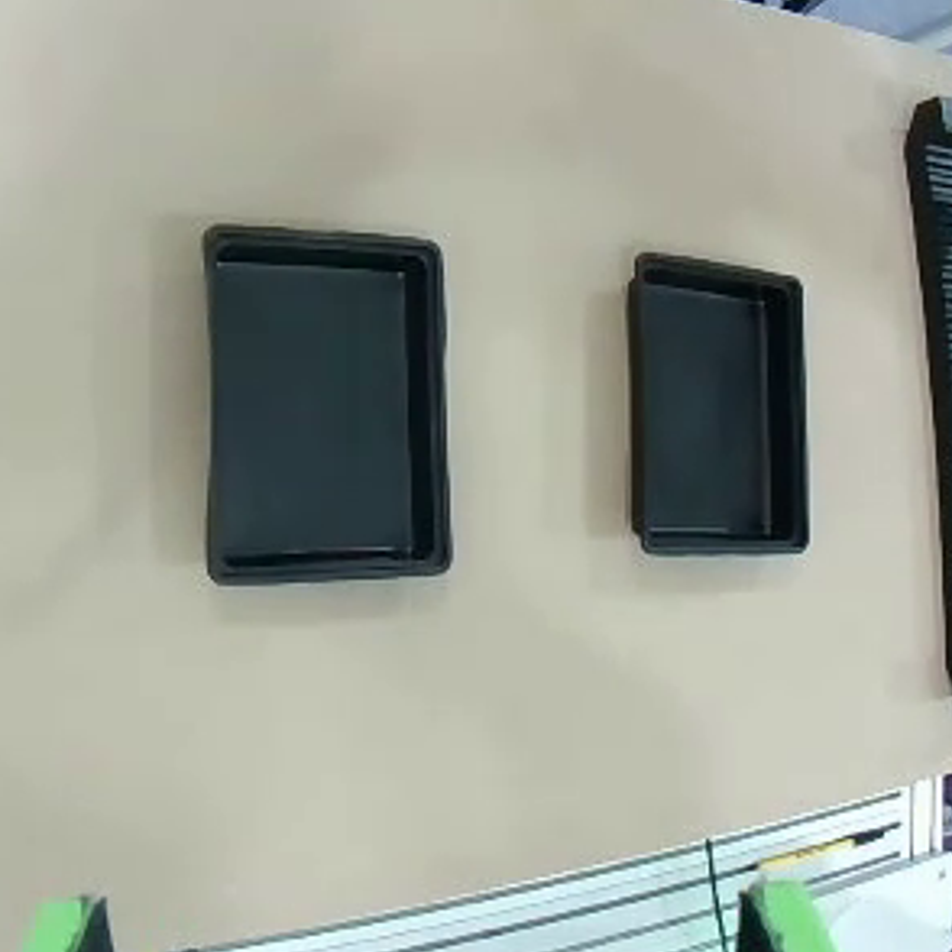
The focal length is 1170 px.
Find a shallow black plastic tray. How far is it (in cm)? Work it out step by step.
Location: (328, 322)
Edges: (213, 405), (443, 402)
Apparent size = √((443 − 213)² + (405 − 402)²) = 230 px
Real size ≈ 12.9 cm
Distance from the camera = focal length × real size / apparent size = 1170 × 12.9 / 230 = 65.6 cm
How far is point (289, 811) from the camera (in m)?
0.649
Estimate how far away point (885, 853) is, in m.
1.019
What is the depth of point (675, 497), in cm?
75.0
